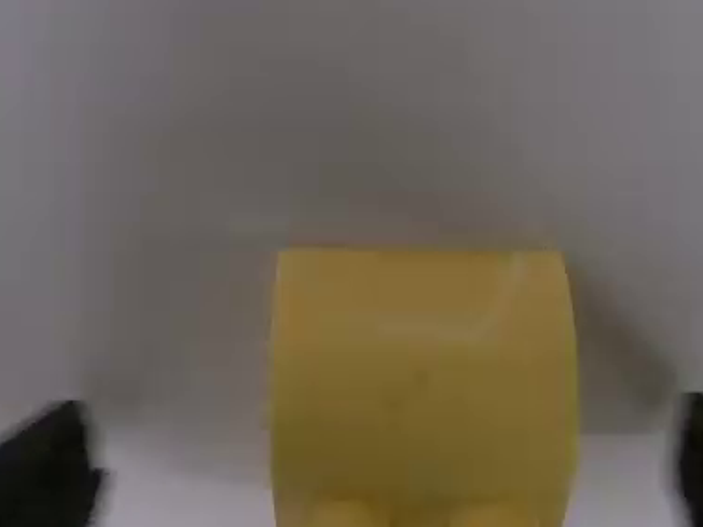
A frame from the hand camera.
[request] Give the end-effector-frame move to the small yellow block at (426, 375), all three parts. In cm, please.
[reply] right: 0, up: 2, back: 1
